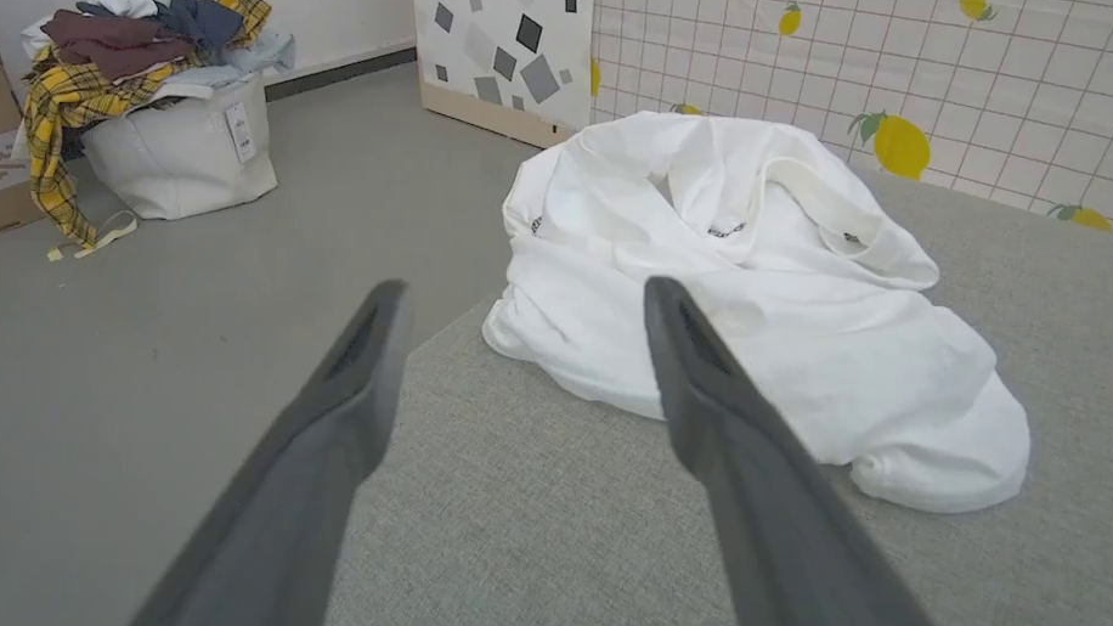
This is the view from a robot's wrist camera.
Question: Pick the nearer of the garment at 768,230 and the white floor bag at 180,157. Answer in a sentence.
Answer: Comparing the garment at 768,230 and the white floor bag at 180,157, the smaller distance from the camera belongs to the garment.

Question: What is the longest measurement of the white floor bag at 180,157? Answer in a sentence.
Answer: The longest measurement of the white floor bag at 180,157 is around 32.8 centimeters.

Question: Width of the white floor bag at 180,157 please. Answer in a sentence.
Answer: The white floor bag at 180,157 measures 22.1 centimeters across.

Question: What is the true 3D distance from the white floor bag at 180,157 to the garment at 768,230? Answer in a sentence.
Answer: A string stretched from the white floor bag at 180,157 to the garment at 768,230 would measure 111.5 centimeters.

